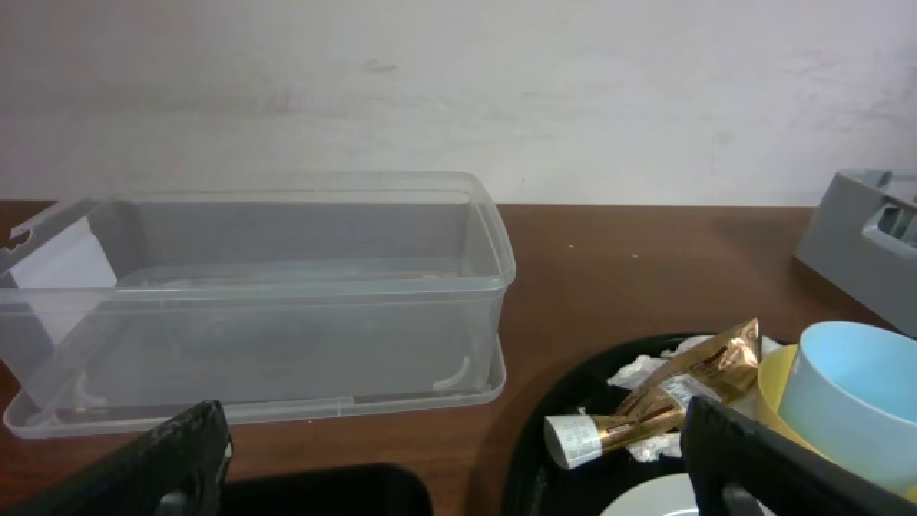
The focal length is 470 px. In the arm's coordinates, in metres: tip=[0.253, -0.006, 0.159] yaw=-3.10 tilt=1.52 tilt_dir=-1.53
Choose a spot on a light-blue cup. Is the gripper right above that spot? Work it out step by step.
Light-blue cup: at (848, 406)
Spot straight below the gripper: below the image
Error right in the image ≈ 0.192 m
Error up in the image ≈ 0.092 m
Image right, in the arm's axes = (cos(yaw), sin(yaw)) = (cos(-3.10), sin(-3.10)) = (-0.999, -0.042)
Image up, in the arm's axes = (-sin(yaw), cos(yaw)) = (0.042, -0.999)
Move = error right · image right + error up · image up = 0.192 · (-0.999, -0.042) + 0.092 · (0.042, -0.999) = (-0.188, -0.100) m
Goal = tip + move = (0.253, -0.006) + (-0.188, -0.100) = (0.065, -0.106) m
Length of the move = √((-0.188)² + (-0.100)²) = 0.213 m
Lined up (within 0.02 m)? 0.213 ≥ 0.02, so no
